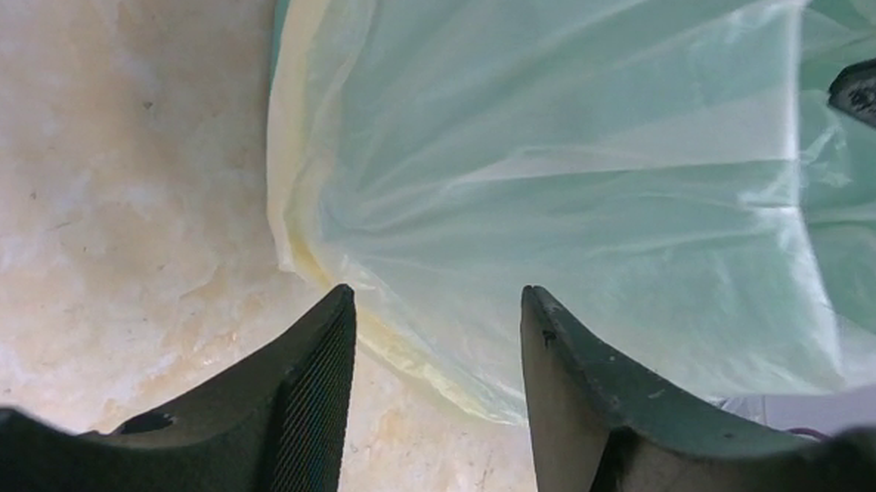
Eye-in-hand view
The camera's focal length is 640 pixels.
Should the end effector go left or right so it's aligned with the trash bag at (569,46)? Right.
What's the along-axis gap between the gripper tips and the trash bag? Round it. The trash bag: 3 inches.
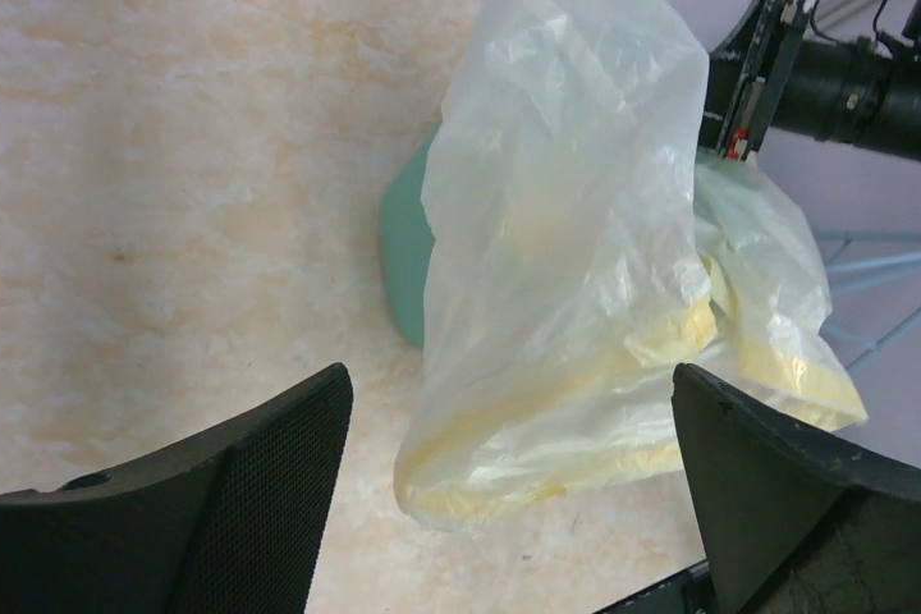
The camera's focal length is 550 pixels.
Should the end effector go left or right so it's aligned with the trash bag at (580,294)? Right.
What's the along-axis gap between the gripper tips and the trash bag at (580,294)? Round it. The trash bag at (580,294): 2 inches.
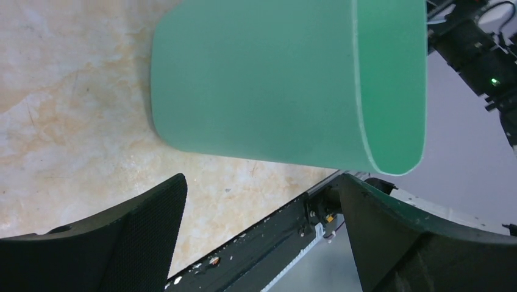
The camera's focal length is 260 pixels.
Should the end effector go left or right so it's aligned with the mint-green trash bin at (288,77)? Right.
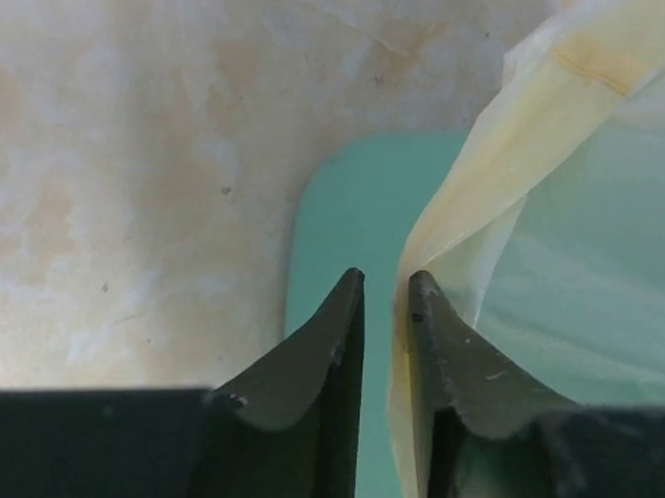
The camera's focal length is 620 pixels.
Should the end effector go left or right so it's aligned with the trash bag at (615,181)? Right.
